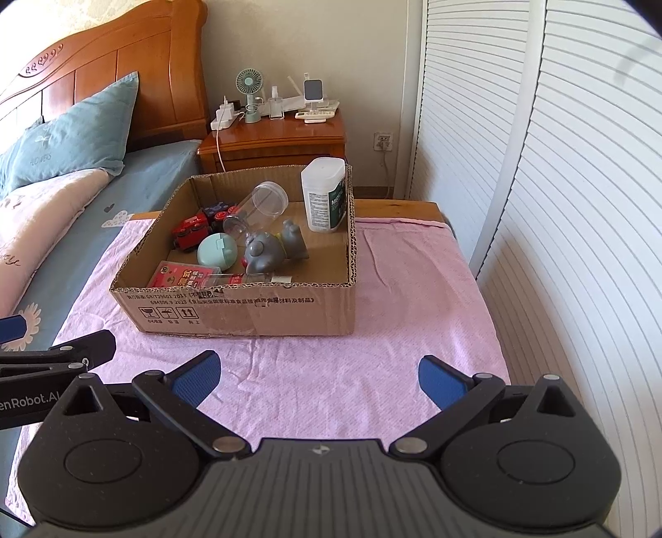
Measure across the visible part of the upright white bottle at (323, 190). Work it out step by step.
True size ≈ 9.8 cm
Edges: (323, 157), (323, 232)
Size in the image = 232 − 157 = 75 px
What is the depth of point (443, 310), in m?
0.327
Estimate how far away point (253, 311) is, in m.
0.278
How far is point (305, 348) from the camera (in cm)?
30.4
